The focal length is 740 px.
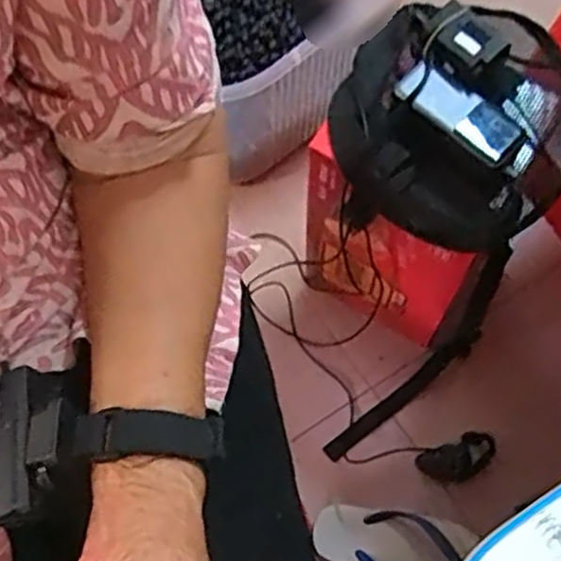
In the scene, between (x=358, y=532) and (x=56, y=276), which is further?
(x=358, y=532)

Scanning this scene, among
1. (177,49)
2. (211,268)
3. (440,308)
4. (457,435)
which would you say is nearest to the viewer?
(177,49)

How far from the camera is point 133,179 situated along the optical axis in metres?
0.389

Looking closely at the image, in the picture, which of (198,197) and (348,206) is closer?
(198,197)

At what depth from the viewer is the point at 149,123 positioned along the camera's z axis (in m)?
0.364

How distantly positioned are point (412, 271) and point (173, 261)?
1.763 ft

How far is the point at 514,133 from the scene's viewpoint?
29.46 inches

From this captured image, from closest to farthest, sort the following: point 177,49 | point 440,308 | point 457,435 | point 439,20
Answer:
point 177,49, point 439,20, point 440,308, point 457,435

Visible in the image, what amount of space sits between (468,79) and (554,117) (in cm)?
11.5

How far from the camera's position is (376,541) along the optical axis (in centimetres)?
92.3

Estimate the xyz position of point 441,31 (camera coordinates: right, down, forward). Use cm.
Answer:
(15.2, -22.7, 75.4)

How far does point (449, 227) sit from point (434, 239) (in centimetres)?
1.9

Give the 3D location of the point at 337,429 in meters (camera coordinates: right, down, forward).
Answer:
(0.078, 0.206, 0.996)

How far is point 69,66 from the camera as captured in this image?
12.55 inches

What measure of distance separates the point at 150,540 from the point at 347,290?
77.0cm

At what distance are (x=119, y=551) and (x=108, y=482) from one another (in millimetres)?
38

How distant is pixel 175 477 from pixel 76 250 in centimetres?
15.7

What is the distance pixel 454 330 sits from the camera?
0.968 meters

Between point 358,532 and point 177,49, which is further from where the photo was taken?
point 358,532

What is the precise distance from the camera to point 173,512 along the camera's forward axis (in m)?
0.303

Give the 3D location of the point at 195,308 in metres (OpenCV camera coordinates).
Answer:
(-0.043, 0.016, 0.379)

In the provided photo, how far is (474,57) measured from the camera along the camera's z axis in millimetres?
737

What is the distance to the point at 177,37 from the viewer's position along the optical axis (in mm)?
347
